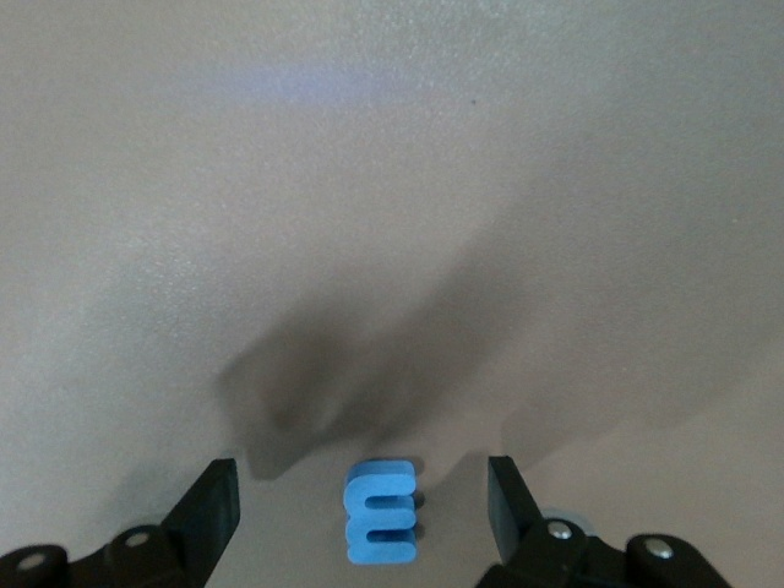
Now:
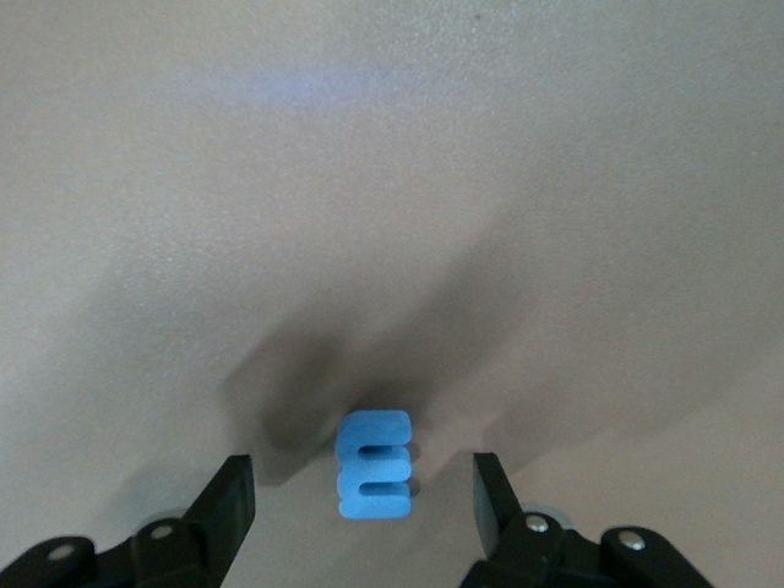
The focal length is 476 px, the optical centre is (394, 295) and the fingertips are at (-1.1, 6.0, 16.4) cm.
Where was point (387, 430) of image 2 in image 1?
[393, 482]
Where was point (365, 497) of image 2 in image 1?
[373, 544]
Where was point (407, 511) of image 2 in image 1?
[414, 555]
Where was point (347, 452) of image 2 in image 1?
[355, 501]
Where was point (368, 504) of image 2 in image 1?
[375, 550]
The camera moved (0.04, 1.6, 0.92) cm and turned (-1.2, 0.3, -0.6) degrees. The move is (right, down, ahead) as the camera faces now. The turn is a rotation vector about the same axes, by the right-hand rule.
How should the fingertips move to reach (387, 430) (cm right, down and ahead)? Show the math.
Same point in image 1: (393, 482)
Lens distortion: small
Corrected for the turn = (393, 482) rotated by (1.2, -0.3, 0.6) degrees = (389, 471)
Parallax in y = 471 - 430 = 41 px
Pixels from centre = 471 - 295 = 176 px
Depth = (focal length * move down - pixels from centre * move ahead) / parallax = (476 * 1.6 - 176 * 0.92) / 41 = (761.6 - 161.92) / 41 = 599.68 / 41 = 14.6 cm
Right of the camera = (x - centre x) * depth / focal length = (387 - 394) * 14.6 / 476 = -0.2 cm
Down from the camera = (y - centre y) * depth / focal length = (430 - 295) * 14.6 / 476 = 4.1 cm
Offset = (right, down, depth) - fingertips = (-0.2, 4.1, 14.6) - (-1.1, 6.0, 16.4) = (0.9, -1.9, -1.8) cm
Is that point where the fingertips would close? no
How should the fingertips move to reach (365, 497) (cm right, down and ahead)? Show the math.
Same point in image 1: (373, 544)
Lens distortion: small
Corrected for the turn = (373, 544) rotated by (1.2, -0.3, 0.6) degrees = (368, 531)
Parallax in y = 531 - 497 = 34 px
Pixels from centre = 531 - 295 = 236 px
Depth = (focal length * move down - pixels from centre * move ahead) / parallax = (476 * 1.6 - 236 * 0.92) / 34 = (761.6 - 217.12) / 34 = 544.48 / 34 = 16.0 cm
Right of the camera = (x - centre x) * depth / focal length = (365 - 394) * 16.0 / 476 = -1.0 cm
Down from the camera = (y - centre y) * depth / focal length = (497 - 295) * 16.0 / 476 = 6.8 cm
Offset = (right, down, depth) - fingertips = (-1.0, 6.8, 16.0) - (-1.1, 6.0, 16.4) = (0.1, 0.8, -0.4) cm
Is that point where the fingertips would close? yes
